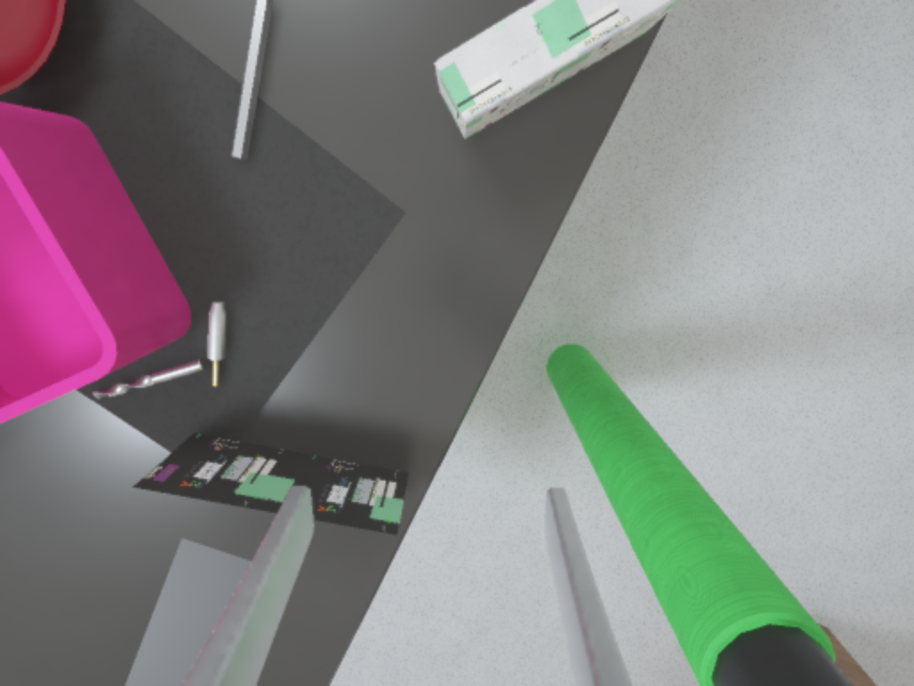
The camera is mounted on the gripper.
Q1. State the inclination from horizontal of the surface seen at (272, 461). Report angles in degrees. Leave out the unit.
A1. 90

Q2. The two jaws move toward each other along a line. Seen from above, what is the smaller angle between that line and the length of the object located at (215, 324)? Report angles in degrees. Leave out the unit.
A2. 83

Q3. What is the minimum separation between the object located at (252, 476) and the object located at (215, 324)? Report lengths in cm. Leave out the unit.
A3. 3.6

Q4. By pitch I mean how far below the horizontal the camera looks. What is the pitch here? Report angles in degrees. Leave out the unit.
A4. 76

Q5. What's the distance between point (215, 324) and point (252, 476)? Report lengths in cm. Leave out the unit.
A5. 9.1

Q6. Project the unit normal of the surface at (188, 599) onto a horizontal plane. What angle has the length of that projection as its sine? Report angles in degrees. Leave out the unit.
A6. 15

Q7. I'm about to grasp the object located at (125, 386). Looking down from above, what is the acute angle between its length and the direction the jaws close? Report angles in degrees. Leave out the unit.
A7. 16

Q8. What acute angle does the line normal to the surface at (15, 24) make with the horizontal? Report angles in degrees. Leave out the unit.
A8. 90

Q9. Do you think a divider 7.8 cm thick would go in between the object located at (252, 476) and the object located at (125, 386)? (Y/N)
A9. N.

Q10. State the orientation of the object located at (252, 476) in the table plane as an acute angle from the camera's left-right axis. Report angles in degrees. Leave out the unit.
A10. 11

